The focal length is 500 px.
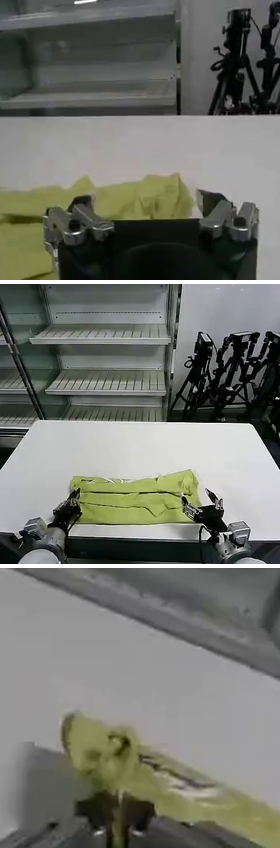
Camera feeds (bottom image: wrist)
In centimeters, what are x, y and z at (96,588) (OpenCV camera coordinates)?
(-9.4, -25.5, 103.8)

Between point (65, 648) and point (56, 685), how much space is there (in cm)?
9.0

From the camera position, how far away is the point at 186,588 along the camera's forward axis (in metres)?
1.404

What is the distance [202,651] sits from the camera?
24.95 inches

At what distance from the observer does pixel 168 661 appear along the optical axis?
53.1 cm

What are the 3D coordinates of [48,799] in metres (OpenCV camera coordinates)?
(-0.045, 0.045, 0.241)

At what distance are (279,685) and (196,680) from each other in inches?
6.27

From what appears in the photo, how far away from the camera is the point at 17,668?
361 mm

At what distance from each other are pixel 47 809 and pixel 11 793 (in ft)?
0.062

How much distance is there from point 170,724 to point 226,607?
1.080 metres

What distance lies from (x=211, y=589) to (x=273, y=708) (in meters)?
0.933

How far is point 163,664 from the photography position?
1.690ft

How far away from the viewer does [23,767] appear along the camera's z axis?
0.835 ft

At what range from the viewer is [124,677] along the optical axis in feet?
1.420

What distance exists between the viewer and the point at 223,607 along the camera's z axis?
1.383 m

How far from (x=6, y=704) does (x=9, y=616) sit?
174 mm

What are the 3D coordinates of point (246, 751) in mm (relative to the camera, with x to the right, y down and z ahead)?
(82, 34, 401)

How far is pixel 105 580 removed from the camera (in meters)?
1.092
